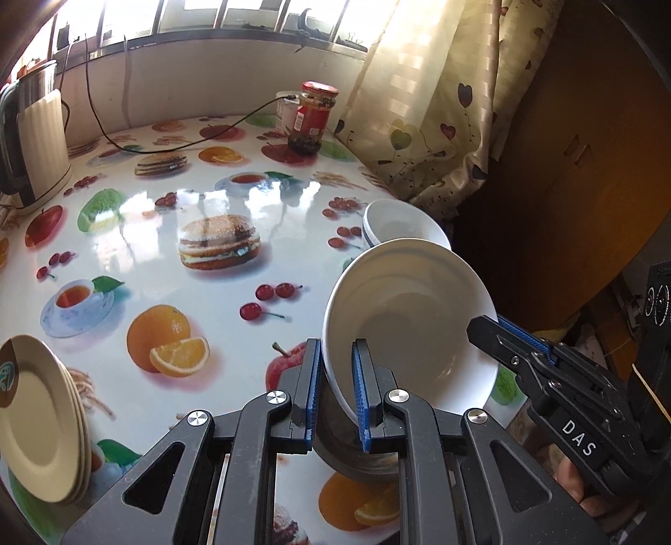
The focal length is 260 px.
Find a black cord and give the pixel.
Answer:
(176, 146)

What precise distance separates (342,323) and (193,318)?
0.150 m

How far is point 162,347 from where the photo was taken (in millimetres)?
181

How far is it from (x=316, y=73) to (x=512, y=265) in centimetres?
91.4

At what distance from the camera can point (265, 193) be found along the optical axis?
337 mm

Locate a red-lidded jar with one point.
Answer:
(312, 117)

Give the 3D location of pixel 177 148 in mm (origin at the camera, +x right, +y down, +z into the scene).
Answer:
(-274, -235, 349)

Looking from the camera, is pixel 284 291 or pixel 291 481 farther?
pixel 284 291

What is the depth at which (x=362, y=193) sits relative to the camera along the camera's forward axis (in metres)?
0.406

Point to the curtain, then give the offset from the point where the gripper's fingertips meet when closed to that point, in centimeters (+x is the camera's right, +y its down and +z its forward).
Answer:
(440, 105), offset (28.1, -49.5, 38.3)

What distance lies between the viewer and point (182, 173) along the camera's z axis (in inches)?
12.39

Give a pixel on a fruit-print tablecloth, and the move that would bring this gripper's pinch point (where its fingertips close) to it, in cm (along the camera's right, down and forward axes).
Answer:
[209, 201], offset (-16.1, -13.9, 16.7)

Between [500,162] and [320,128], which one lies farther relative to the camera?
[500,162]

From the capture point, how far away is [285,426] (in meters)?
0.068

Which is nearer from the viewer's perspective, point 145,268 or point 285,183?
point 145,268

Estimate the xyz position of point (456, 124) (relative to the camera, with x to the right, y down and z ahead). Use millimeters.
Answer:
(327, -416, 534)

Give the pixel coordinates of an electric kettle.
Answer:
(33, 138)

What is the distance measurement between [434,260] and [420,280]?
15mm

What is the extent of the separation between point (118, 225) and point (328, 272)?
27.1 cm

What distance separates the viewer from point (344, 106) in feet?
1.860

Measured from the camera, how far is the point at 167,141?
361 millimetres

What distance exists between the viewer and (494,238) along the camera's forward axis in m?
0.853
